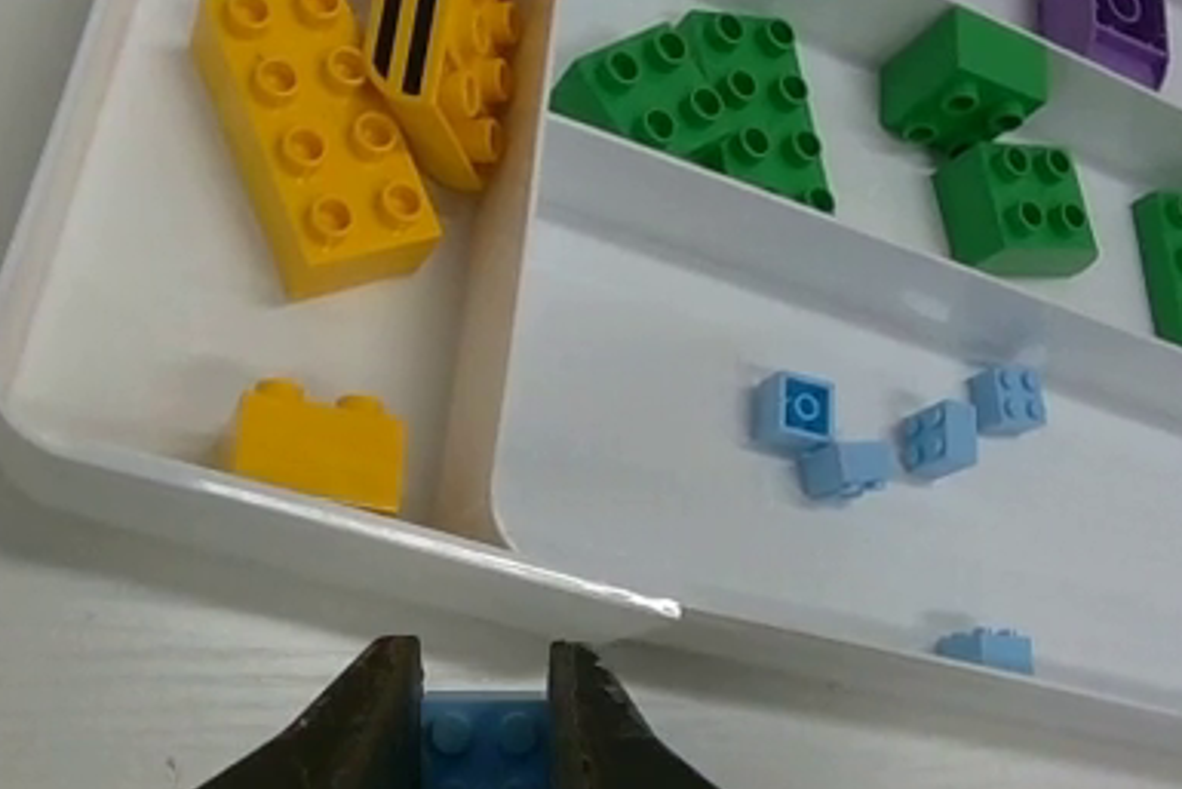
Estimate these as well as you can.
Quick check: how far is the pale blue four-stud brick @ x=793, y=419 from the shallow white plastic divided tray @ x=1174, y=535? 14.0 cm.
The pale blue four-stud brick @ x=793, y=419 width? 2.1 cm.
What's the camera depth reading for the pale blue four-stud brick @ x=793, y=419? 29.4 cm.
